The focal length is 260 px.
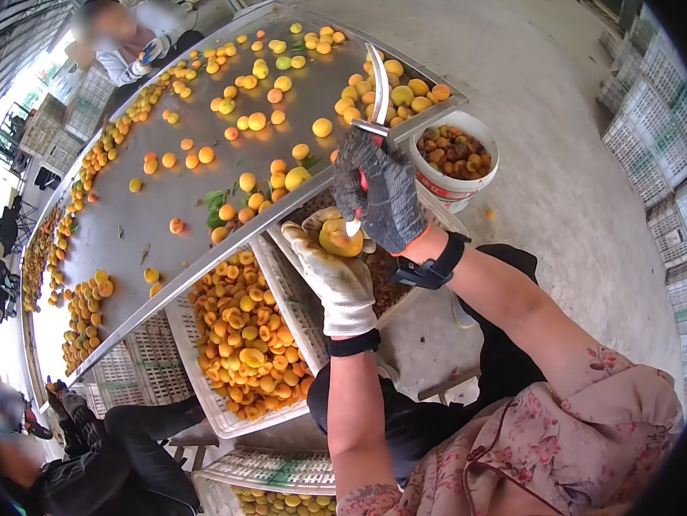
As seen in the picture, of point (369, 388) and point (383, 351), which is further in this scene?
point (383, 351)

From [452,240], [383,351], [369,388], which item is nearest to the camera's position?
[452,240]

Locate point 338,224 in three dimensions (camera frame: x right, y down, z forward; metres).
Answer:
(-0.006, -0.039, 0.305)

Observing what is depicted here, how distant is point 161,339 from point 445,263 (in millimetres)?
987

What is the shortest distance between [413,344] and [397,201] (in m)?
0.647

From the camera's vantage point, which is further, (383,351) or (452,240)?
(383,351)

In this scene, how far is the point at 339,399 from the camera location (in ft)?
0.943

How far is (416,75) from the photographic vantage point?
0.491 metres

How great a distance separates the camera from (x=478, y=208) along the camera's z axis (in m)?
0.826

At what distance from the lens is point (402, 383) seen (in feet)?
2.442

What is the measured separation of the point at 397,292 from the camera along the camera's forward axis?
0.750 metres

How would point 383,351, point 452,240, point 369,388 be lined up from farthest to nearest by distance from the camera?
point 383,351 > point 369,388 > point 452,240

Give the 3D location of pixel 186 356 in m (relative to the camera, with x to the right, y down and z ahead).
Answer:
(-0.418, 0.273, 0.587)

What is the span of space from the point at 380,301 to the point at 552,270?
646mm

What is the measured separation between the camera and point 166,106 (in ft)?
2.336

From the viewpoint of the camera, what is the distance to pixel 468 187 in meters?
0.622

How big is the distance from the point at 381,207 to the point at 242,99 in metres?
0.671

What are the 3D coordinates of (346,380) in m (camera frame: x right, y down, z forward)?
(0.005, 0.145, 0.288)

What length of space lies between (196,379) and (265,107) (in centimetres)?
77.9

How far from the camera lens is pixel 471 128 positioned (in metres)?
0.667

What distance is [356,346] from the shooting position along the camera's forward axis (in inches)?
11.48

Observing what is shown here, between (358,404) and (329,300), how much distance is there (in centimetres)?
13.9
